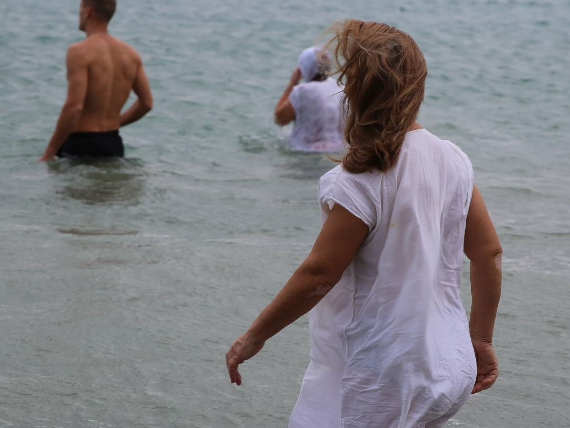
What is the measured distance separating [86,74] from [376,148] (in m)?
5.40

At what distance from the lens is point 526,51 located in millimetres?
17449

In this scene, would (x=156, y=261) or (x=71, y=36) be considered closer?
(x=156, y=261)

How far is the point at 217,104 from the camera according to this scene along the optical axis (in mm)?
12376

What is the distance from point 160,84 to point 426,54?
188 inches

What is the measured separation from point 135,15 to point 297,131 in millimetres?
11744

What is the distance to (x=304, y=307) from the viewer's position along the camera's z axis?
9.87ft

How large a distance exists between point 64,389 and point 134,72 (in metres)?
3.77

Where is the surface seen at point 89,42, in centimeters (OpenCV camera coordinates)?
(-138, -121, 797)

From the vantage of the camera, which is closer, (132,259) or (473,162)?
(132,259)

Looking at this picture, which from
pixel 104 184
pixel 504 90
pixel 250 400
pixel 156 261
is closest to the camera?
pixel 250 400

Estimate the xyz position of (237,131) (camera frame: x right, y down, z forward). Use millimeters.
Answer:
(-463, -799, 10889)

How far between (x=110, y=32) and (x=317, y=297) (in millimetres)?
16866

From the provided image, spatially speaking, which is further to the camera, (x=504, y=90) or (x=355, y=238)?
(x=504, y=90)

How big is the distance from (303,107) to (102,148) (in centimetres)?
157

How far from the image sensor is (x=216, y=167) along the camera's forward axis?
369 inches

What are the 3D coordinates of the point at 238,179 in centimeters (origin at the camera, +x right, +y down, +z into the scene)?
(-37, -27, 892)

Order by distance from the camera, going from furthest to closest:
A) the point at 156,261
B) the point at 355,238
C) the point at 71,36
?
the point at 71,36 > the point at 156,261 > the point at 355,238

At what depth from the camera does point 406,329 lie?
3046 mm

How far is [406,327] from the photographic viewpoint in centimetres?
305

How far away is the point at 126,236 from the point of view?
7.18 m

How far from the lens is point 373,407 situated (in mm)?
3086

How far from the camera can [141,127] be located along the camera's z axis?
11.0m
